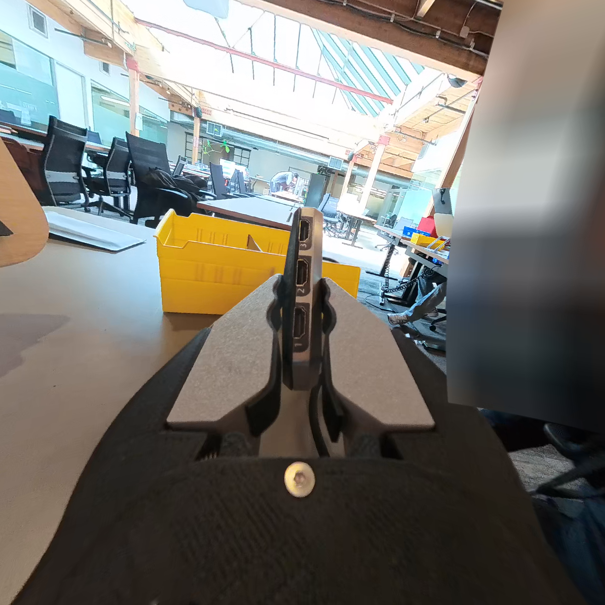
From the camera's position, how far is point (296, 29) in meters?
4.33

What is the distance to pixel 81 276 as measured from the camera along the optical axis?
0.37 metres

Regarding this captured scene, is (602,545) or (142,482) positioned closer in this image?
(142,482)

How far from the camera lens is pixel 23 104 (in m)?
4.45

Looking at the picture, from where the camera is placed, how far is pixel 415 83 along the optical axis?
469.8 cm

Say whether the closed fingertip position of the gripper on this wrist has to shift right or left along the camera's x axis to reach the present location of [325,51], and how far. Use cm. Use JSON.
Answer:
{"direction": "right", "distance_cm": 41.3}

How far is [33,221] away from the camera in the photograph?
0.24 m

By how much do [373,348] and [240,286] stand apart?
11.06 inches

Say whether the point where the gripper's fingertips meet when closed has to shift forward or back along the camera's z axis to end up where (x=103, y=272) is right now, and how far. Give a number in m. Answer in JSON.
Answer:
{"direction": "forward", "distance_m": 0.246}

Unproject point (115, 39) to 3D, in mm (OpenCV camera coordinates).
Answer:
(-3597, -5057, 4881)

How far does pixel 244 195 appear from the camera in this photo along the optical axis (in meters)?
3.96

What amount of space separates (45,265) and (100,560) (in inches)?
19.09

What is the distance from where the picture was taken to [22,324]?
0.25m

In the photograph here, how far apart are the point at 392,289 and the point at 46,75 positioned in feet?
24.50

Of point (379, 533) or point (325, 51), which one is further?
point (325, 51)

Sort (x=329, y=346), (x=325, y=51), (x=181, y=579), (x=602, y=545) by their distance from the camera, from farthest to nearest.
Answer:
1. (x=325, y=51)
2. (x=602, y=545)
3. (x=329, y=346)
4. (x=181, y=579)

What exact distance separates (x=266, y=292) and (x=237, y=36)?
6.61m

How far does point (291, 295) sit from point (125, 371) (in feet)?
0.67

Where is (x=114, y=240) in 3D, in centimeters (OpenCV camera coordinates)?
(-38.1, -12.6, 51.5)

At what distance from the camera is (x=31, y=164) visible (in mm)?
1900

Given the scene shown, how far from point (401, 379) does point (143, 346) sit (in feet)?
0.91

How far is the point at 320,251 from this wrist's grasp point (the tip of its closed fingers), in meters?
0.03

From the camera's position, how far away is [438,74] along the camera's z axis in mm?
4163

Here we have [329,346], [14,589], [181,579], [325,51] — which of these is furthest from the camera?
[325,51]

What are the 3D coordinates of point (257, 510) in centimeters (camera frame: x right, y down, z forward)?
(-0.8, 3.8, 4.6)

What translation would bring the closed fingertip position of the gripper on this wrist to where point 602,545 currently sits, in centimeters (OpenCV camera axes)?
(27.0, 23.3, 7.6)

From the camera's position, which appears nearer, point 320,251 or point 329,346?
point 329,346
